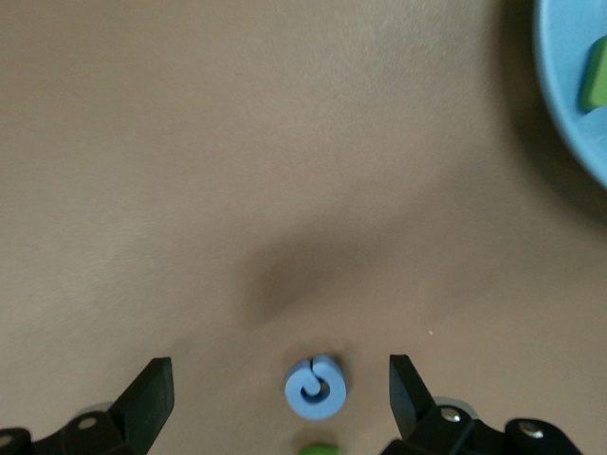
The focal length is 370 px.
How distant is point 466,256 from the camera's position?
0.614 ft

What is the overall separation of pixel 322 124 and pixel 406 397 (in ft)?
0.402

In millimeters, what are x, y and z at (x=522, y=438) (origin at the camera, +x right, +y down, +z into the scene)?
(55, 53, 92)

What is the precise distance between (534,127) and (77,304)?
0.248 metres

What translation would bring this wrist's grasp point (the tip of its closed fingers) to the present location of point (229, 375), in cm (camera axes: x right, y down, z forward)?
(-3.1, 2.0, 3.5)

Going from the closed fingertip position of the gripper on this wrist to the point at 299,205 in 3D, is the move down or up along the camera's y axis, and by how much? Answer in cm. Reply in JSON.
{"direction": "up", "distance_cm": 7.2}

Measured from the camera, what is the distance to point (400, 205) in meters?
0.183

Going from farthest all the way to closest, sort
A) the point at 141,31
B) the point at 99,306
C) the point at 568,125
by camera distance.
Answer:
the point at 99,306, the point at 141,31, the point at 568,125

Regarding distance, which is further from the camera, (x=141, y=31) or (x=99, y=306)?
(x=99, y=306)

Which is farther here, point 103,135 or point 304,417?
point 304,417

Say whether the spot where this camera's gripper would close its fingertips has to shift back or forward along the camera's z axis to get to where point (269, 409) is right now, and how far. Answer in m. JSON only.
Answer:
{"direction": "forward", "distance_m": 0.039}

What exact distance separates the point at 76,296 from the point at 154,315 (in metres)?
0.042

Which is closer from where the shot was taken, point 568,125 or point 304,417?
point 568,125

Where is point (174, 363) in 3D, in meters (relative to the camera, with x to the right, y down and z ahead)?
(-0.071, 0.073, 0.198)

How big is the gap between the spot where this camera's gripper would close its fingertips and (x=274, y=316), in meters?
0.033

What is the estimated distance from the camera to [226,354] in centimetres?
19.7

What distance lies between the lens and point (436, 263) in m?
0.188

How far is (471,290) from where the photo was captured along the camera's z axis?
7.50 inches

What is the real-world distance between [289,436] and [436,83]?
202 millimetres

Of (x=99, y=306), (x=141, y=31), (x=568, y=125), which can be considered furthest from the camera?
(x=99, y=306)

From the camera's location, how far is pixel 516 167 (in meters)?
0.178

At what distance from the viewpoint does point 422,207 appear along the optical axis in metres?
0.183

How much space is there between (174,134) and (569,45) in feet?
0.611

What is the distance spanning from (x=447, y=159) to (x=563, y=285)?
0.092m

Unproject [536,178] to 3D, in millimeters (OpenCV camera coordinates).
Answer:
(114, -25, 179)

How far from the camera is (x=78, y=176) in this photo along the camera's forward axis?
18.1 centimetres

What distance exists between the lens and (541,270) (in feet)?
0.617
